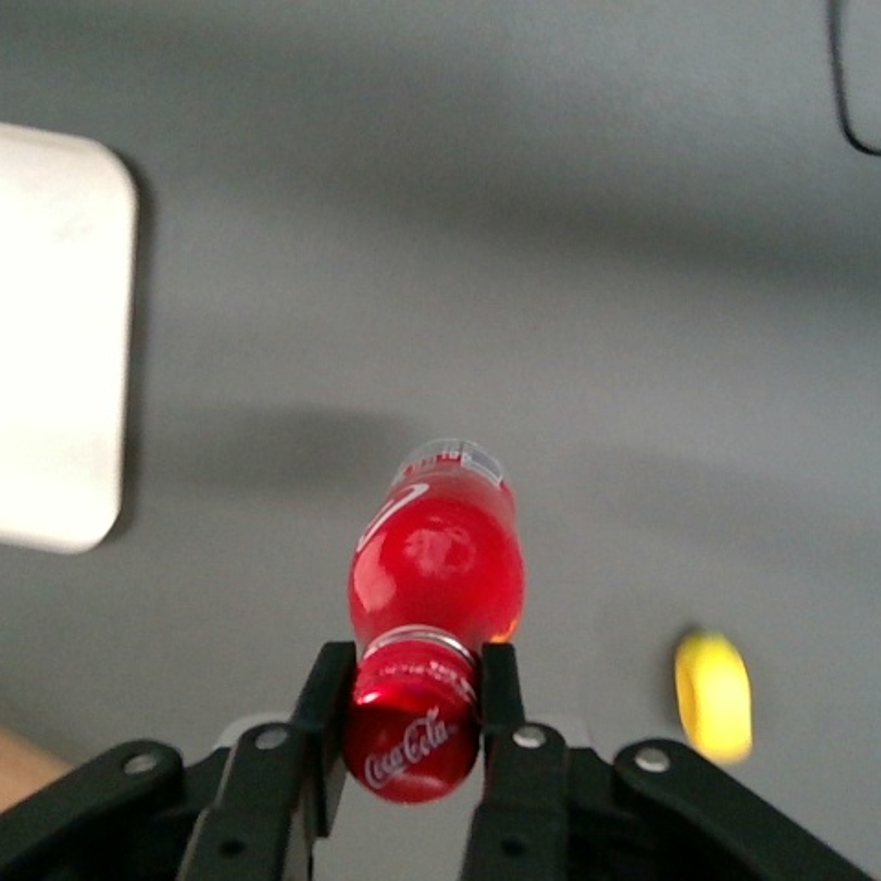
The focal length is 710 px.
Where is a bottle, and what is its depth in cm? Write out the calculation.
Location: (437, 573)
Edge pixels: (351, 618), (516, 624)
Size in the image = √((516 − 351)² + (624 − 618)²) = 165 px
Real size ≈ 4.3 cm
Distance from the camera = focal length × real size / size in the image = 710 × 4.3 / 165 = 18.5 cm
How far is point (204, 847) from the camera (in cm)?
7.8
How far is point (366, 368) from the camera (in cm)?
45.8
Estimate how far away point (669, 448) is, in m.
0.47
